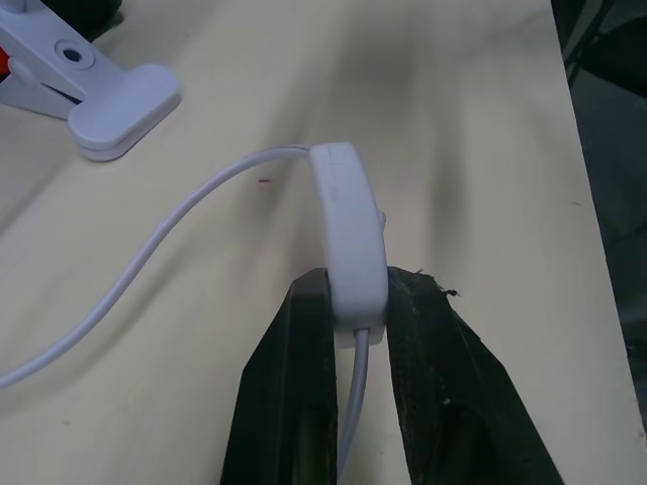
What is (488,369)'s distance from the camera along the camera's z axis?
2.57 inches

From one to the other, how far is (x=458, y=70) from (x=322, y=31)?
10.4cm

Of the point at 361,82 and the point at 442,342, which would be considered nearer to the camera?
the point at 442,342

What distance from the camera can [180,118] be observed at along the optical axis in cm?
23.0

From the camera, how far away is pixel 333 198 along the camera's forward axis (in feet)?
0.321

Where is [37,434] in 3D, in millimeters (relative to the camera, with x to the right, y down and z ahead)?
(-93, 62, 128)

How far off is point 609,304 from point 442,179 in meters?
0.094

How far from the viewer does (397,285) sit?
82 millimetres

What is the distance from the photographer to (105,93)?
0.676 ft

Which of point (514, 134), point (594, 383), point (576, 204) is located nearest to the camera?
point (594, 383)

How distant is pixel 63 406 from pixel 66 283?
5.1 centimetres

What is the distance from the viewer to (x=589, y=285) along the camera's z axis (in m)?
0.175

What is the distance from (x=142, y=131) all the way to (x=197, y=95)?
4.7cm

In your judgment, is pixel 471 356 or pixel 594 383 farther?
pixel 594 383

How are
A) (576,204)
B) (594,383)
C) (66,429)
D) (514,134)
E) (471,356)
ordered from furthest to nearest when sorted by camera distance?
(514,134) → (576,204) → (594,383) → (66,429) → (471,356)

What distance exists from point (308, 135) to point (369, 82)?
0.224 ft

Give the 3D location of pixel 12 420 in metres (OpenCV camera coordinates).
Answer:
(-0.103, 0.058, 0.130)

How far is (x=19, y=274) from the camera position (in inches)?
6.40

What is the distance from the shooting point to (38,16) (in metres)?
0.200

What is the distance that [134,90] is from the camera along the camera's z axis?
216mm

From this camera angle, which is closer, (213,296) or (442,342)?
(442,342)

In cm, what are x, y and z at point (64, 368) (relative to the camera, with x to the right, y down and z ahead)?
(-9.3, 4.4, 14.1)

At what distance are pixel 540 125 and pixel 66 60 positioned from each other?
268mm
